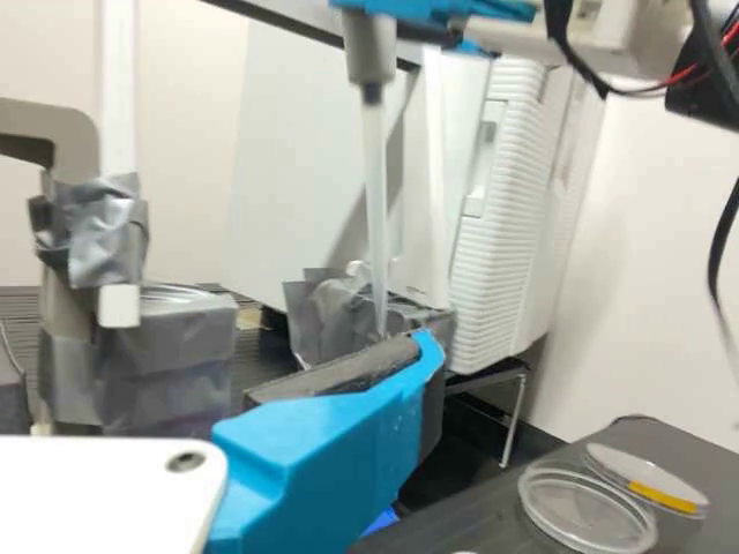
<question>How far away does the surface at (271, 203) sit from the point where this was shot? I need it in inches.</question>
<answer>Roughly 25.7 inches</answer>
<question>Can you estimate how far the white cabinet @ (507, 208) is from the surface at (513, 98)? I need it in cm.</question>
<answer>Roughly 10.3 centimeters</answer>
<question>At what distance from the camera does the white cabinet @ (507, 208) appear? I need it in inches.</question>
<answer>Roughly 19.7 inches</answer>
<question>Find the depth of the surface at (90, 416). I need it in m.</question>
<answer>Roughly 0.320 meters</answer>
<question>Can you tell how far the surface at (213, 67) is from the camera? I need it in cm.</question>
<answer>Roughly 85.4 centimeters</answer>
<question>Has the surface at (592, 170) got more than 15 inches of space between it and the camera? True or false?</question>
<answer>True</answer>
